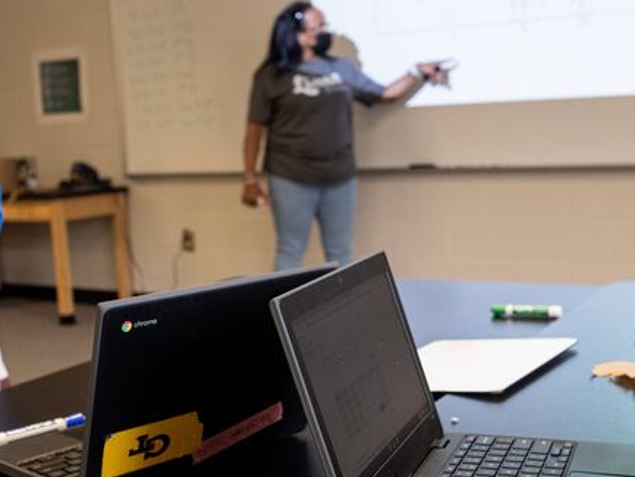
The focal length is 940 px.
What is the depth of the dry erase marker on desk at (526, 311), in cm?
171.8
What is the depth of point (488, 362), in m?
1.380
